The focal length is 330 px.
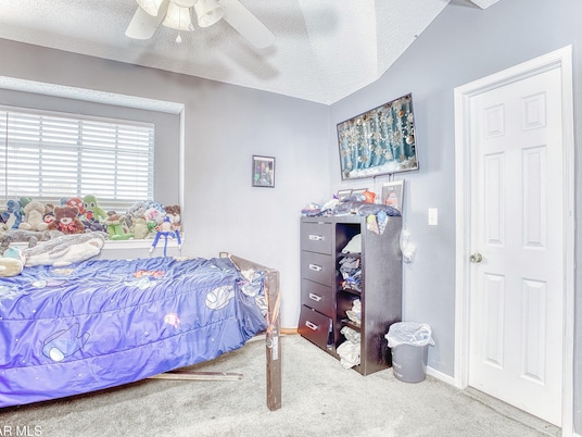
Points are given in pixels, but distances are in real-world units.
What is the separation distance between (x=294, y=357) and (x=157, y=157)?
90.4 inches

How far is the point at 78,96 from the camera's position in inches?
117

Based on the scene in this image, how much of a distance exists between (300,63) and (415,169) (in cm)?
158

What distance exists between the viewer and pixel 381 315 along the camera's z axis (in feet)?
8.41

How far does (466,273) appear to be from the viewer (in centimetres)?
224

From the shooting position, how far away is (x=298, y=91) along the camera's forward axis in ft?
11.5

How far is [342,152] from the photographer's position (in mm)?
3388

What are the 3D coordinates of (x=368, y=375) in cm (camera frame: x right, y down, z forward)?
(59, 118, 245)

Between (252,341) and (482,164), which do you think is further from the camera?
(252,341)

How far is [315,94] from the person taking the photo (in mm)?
3547

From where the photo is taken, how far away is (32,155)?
118 inches

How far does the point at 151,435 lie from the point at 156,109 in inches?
106

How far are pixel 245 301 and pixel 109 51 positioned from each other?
2299mm

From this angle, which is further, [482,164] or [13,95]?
[13,95]

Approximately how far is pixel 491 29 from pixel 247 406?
9.30ft

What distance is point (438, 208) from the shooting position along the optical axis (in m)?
2.41

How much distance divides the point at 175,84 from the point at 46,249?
170 centimetres

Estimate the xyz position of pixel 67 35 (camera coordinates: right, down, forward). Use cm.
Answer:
(-168, -138, 265)

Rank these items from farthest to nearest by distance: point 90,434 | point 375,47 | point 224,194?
point 224,194 > point 375,47 > point 90,434

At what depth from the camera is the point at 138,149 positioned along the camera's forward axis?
3329 millimetres

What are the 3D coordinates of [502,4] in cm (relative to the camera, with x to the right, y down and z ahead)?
(131, -132, 198)

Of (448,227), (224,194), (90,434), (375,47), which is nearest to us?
(90,434)

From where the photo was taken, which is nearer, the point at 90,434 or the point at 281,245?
the point at 90,434
